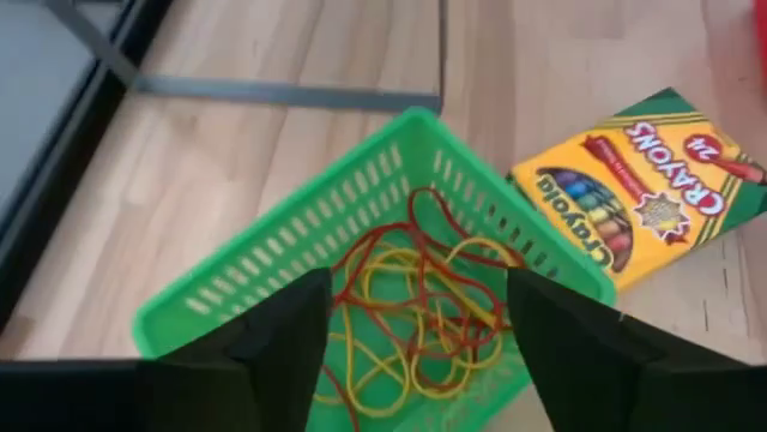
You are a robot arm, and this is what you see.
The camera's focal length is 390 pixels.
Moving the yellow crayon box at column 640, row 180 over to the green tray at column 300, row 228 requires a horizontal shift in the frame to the left.
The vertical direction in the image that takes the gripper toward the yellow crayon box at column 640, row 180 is up.
